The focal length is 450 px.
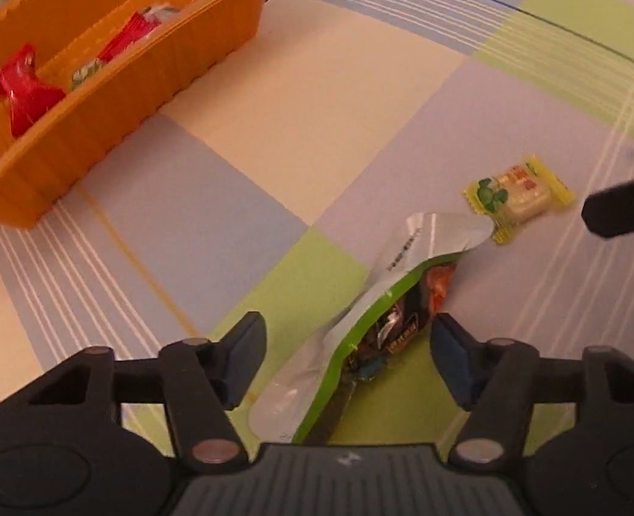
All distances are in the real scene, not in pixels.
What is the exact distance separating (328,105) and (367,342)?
14.7 cm

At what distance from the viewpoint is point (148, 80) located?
0.237m

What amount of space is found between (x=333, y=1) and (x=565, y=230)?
0.235 meters

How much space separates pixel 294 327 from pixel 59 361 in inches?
4.75

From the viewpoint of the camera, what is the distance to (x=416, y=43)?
0.256 m

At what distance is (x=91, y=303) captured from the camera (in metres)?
0.206

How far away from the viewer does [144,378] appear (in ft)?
0.296

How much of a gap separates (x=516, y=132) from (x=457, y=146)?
0.110 feet

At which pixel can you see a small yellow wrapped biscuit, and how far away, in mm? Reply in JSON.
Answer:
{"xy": [517, 198], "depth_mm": 178}

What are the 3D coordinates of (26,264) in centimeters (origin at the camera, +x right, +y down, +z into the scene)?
(-17.1, 0.8, 22.7)

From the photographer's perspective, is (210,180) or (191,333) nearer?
(191,333)

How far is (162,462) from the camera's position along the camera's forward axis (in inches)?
2.34

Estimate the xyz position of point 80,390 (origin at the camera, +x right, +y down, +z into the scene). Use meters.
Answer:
(-0.051, 0.029, 0.085)

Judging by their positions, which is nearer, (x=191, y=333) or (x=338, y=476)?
(x=338, y=476)

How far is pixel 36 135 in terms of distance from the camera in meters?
0.186

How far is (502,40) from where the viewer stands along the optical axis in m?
0.245

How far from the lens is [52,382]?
3.11 inches

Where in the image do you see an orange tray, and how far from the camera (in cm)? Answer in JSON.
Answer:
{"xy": [238, 5], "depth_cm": 24.5}
